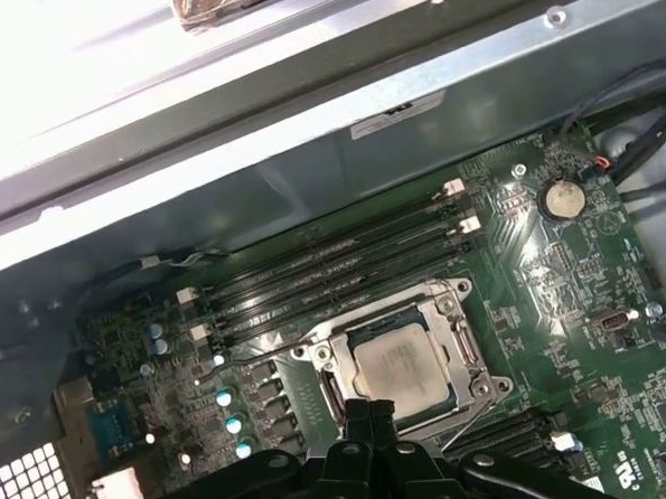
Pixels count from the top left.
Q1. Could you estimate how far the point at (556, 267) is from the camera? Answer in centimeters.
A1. 23.3 centimeters

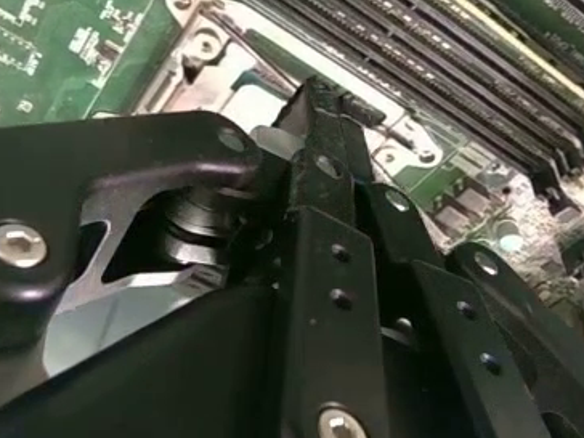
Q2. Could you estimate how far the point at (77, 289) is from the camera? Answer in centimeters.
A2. 9.4 centimeters

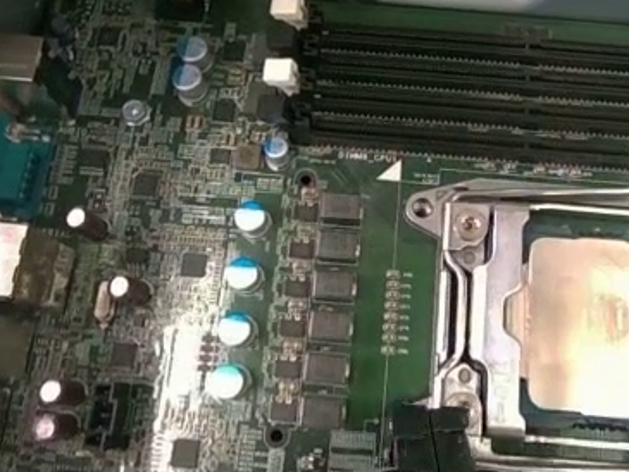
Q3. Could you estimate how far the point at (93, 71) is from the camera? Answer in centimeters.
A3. 20.0 centimeters

